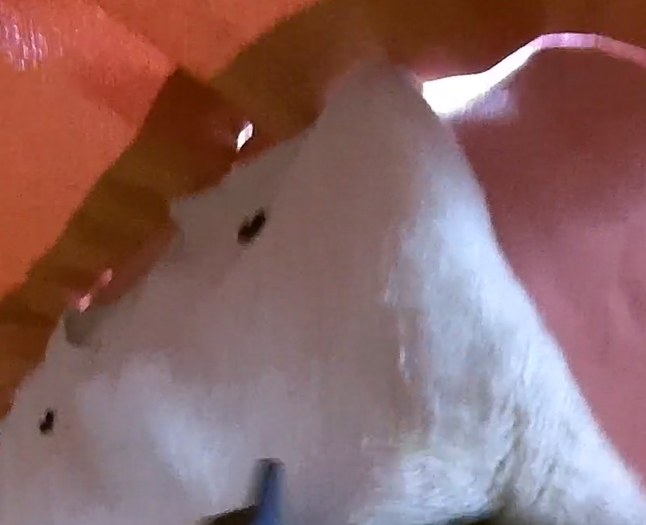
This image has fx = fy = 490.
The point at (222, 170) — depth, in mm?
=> 320 mm
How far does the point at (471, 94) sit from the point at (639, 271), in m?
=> 0.136 m
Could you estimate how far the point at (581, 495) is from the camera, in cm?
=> 7.8 cm
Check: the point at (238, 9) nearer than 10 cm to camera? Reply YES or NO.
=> NO
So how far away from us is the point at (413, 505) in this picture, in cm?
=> 8.9 cm
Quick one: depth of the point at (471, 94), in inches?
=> 8.5 in
